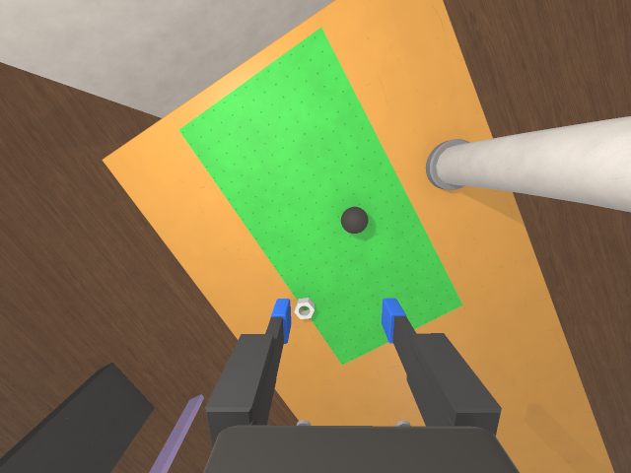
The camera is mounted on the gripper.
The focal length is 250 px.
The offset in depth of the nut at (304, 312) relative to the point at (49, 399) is -103 centimeters.
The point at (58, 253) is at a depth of 132 centimeters.
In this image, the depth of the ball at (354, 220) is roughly 44 centimeters.
